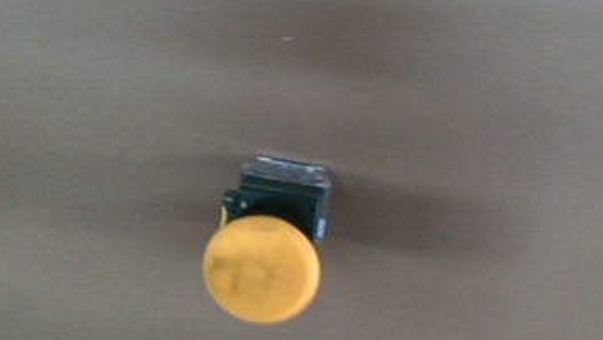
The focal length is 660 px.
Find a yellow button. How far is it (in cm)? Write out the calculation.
Location: (260, 264)
Edges: (202, 268), (318, 268)
Size in pixels = 318 - 202 = 116 px
Real size: about 3.8 cm
Distance = focal length * real size / size in pixels = 660 * 3.8 / 116 = 21.6 cm
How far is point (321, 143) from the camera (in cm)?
27.9
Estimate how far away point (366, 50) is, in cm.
26.7
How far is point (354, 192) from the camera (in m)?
0.286
